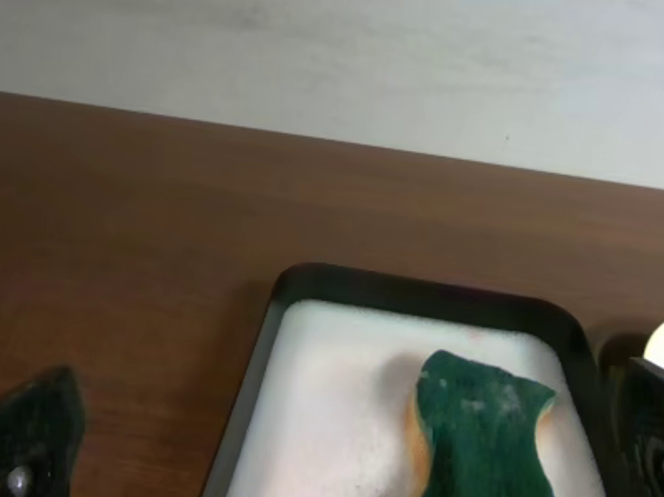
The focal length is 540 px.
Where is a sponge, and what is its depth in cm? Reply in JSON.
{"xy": [486, 424], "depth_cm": 26.3}
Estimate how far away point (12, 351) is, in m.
0.307
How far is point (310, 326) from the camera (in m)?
0.338
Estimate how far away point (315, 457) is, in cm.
26.1
